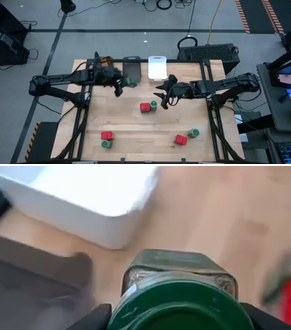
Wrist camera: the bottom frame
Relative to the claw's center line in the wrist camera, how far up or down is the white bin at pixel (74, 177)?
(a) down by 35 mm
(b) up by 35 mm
(b) up by 35 mm
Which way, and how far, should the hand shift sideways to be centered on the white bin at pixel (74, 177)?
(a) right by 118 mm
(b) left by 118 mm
(b) left by 118 mm
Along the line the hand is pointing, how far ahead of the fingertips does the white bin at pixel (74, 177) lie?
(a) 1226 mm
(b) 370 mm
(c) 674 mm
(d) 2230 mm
(b) 370 mm
